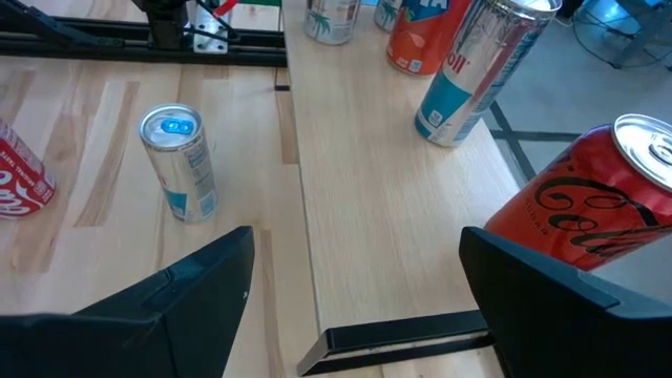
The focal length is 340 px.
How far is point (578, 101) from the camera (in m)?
2.200
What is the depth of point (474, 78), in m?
0.258
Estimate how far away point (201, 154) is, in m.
0.313
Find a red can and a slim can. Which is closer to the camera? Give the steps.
Red can: pixel (588, 214), depth ≈ 17.9 cm
Slim can: pixel (475, 68), depth ≈ 25.3 cm
Depths: 17.9 < 25.3
Closer to the camera: red can
